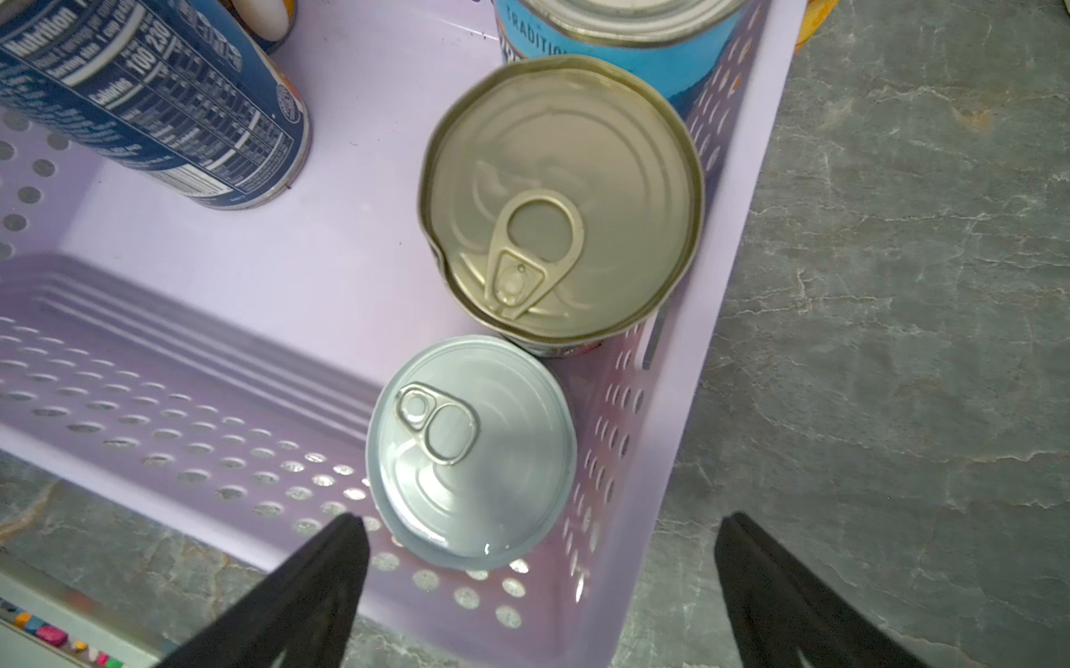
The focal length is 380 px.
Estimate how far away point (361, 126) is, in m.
0.216
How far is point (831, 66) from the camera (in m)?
0.219
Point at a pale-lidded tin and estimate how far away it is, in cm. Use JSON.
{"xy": [562, 198], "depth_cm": 9.6}
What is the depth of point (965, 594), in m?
0.183
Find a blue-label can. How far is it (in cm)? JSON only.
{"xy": [146, 77], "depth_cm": 13.7}
